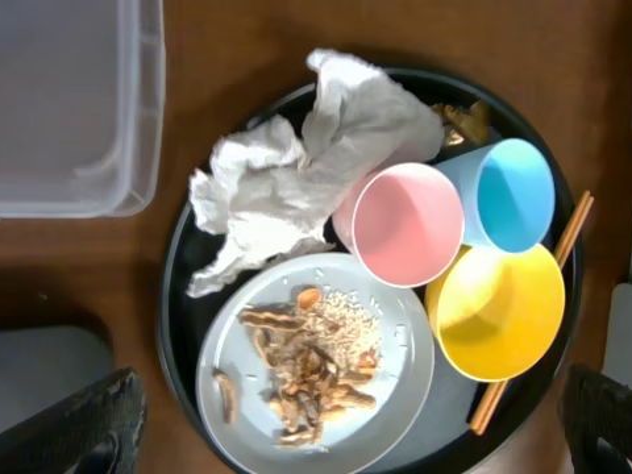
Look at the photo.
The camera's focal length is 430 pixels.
Q1. Pick the pink cup at (399, 221) as your reference: is the white tissue at (267, 196) to the left or to the right in the frame?
A1. left

Q2. Taking the white tissue at (267, 196) as reference, does the plate at (364, 435) lie to the right or left of it in the picture?
A2. right

Q3. If the plate at (364, 435) is your reference, is the pink cup at (399, 221) up or down in this image?
A3. up

Q4. Vertically in the image, from the plate at (364, 435) to the white tissue at (267, 196): up or down?
A4. up

